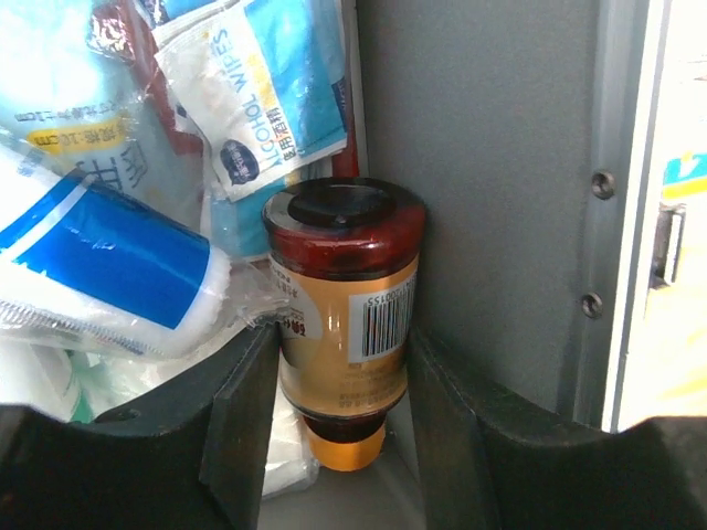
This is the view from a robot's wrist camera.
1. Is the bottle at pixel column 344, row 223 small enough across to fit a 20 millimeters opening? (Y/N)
N
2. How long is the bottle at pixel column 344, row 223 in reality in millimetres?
Approximately 90 millimeters.
